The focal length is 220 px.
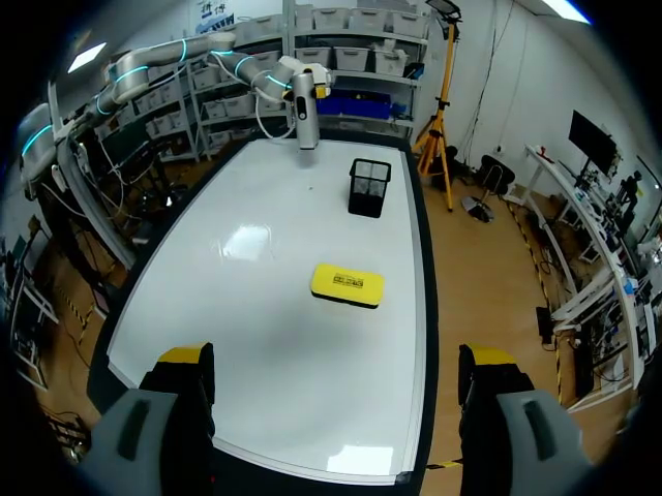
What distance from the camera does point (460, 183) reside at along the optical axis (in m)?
2.059

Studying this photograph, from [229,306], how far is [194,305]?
0.072m

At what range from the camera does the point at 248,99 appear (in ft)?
5.406

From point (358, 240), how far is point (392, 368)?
243mm

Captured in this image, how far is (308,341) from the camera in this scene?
0.297 meters

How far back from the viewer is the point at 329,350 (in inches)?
11.36

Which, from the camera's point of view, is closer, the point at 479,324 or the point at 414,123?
the point at 479,324

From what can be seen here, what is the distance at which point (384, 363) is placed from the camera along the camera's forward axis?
0.277m

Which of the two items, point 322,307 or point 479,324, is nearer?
point 322,307

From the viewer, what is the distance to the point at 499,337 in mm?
1013

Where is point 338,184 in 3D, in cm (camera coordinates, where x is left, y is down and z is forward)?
(-0.6, -17.5, 53.9)

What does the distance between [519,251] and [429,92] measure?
1849 mm

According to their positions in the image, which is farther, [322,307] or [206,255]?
[206,255]

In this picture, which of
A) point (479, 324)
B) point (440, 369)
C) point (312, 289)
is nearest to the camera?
point (312, 289)

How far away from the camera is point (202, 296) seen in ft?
1.088

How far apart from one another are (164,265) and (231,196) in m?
0.243

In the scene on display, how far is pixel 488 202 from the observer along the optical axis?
1.881 m

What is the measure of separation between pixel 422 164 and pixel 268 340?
2150mm

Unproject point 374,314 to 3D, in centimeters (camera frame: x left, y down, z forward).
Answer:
(-5.9, 9.5, 32.5)

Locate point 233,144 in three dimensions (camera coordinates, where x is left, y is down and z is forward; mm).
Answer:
(1195, -1262, 2096)

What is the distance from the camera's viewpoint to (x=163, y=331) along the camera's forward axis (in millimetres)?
279

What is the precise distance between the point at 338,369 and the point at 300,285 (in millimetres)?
150

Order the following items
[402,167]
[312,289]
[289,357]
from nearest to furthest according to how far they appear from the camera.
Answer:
[289,357]
[312,289]
[402,167]
